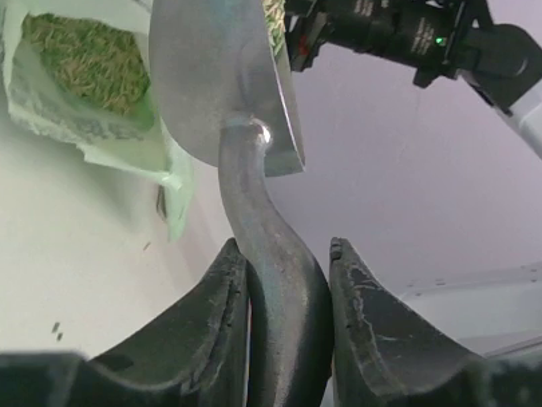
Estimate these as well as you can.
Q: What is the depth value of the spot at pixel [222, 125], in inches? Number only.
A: 6.6
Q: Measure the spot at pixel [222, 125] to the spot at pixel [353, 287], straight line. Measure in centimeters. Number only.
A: 8.0
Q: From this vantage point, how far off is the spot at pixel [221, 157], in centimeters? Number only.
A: 16.0
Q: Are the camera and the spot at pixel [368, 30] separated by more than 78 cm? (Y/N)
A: N
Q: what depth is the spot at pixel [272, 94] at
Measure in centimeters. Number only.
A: 16.1
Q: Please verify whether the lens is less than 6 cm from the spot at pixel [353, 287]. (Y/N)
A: N
